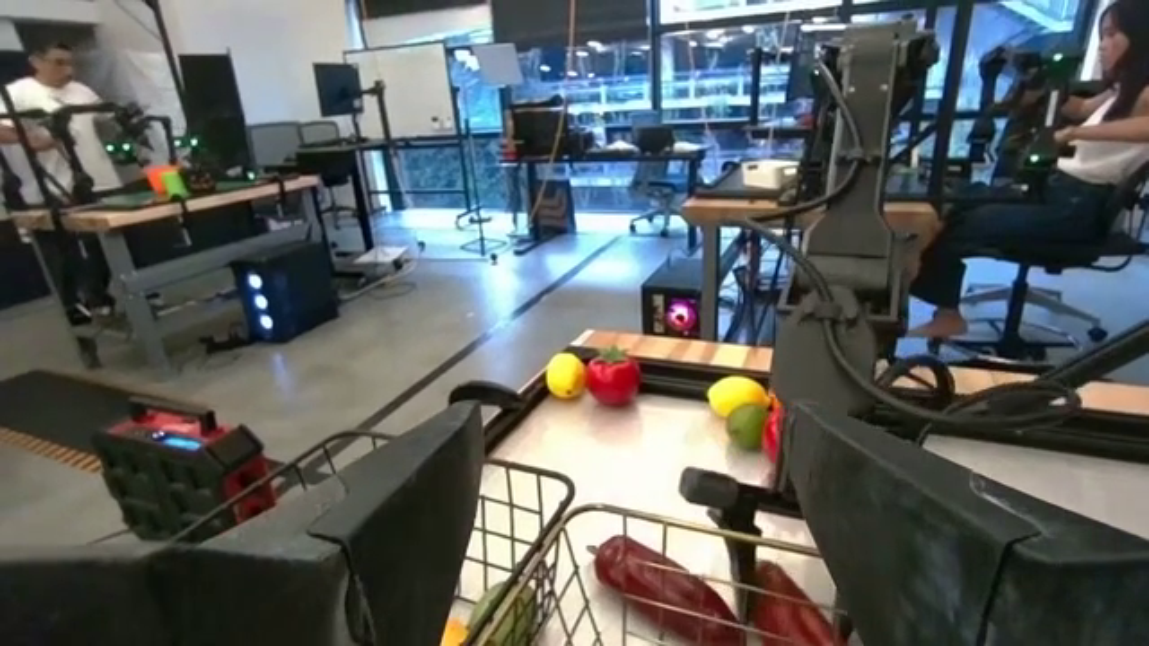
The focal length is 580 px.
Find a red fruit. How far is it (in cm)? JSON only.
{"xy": [613, 370], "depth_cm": 72.4}
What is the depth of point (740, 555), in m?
0.41
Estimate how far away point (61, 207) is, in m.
2.84
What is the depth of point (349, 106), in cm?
387.2
